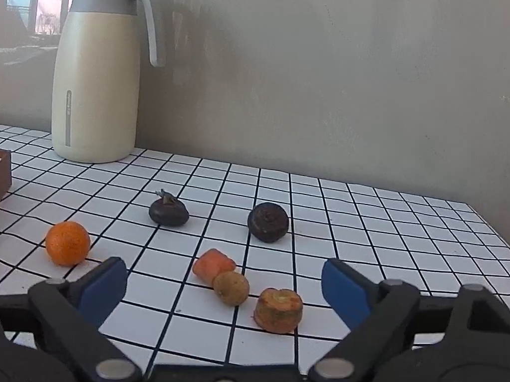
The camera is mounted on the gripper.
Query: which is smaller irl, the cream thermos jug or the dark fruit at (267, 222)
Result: dark fruit
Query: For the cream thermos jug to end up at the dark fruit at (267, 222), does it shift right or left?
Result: right
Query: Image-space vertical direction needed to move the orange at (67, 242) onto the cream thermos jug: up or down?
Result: up
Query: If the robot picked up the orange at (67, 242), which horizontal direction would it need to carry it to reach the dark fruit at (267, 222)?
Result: right
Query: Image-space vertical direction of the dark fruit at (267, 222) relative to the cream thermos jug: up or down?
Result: down
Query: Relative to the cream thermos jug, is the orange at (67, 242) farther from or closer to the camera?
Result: closer
